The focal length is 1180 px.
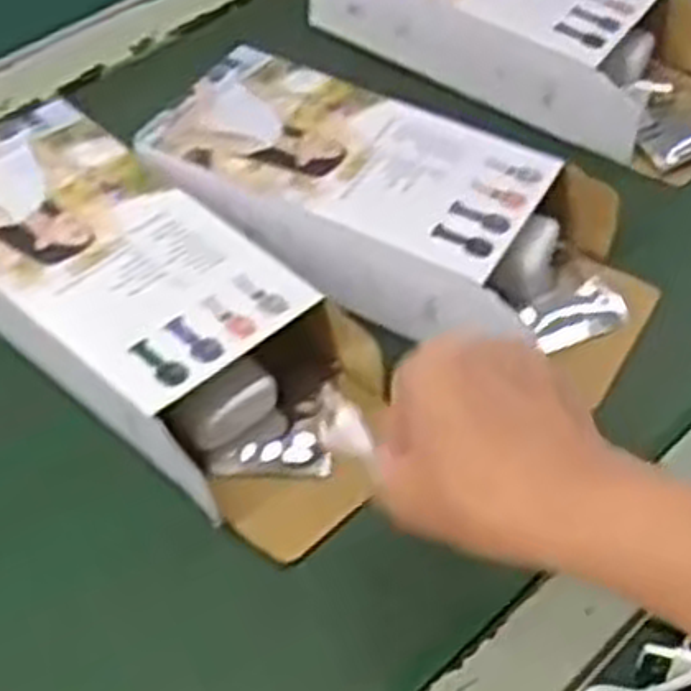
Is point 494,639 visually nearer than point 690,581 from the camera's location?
No

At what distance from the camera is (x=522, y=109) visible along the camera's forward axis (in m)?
0.693

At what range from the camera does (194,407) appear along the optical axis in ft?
1.705

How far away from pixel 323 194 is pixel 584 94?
0.589 ft

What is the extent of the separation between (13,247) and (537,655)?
0.291 meters

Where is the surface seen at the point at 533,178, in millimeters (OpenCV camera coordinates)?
(93, -82, 581)

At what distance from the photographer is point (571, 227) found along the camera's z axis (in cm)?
60.9

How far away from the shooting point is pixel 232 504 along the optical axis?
1.675 ft

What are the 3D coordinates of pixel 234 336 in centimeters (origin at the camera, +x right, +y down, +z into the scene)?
(-4.7, -0.4, 51.1)

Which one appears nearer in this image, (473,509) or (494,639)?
(473,509)

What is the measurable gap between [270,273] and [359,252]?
0.052m

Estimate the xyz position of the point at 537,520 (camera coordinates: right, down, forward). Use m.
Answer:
(0.061, 0.055, 0.368)

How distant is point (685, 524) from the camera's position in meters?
0.341

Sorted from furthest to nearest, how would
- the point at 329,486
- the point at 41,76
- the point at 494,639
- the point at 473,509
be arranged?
the point at 41,76, the point at 329,486, the point at 494,639, the point at 473,509

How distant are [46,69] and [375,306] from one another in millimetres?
270

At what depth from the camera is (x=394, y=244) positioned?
553 millimetres

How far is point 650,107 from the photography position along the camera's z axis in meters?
0.702

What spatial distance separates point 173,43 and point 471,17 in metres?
0.180

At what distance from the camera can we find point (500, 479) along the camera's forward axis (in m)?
0.379

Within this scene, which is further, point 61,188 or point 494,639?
point 61,188

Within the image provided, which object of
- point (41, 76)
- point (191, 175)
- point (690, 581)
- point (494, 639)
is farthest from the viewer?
point (41, 76)

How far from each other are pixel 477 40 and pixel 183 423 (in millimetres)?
302

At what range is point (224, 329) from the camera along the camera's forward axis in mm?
513
